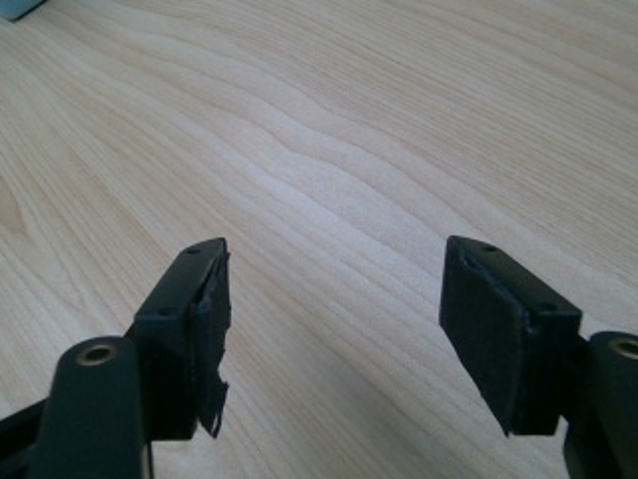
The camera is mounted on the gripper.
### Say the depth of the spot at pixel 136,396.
56 mm

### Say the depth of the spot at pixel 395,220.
171 mm

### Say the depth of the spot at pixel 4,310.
165 mm

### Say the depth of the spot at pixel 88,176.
192 mm

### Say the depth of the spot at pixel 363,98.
202 mm

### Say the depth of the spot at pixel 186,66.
221 mm

